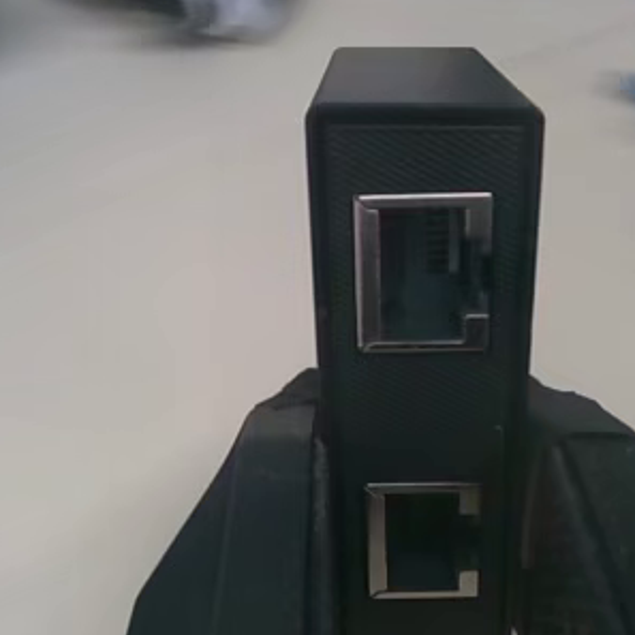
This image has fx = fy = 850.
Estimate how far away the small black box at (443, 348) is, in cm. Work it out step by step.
Physical size ~ 1.9 cm
Edge pixels: (319, 348), (529, 348)
Apparent size = 529 - 319 = 210 px
Distance from the camera = focal length * physical size / apparent size = 850 * 1.9 / 210 = 7.7 cm
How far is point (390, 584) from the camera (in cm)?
8.4
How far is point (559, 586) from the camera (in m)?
0.070
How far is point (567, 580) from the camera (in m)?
0.068
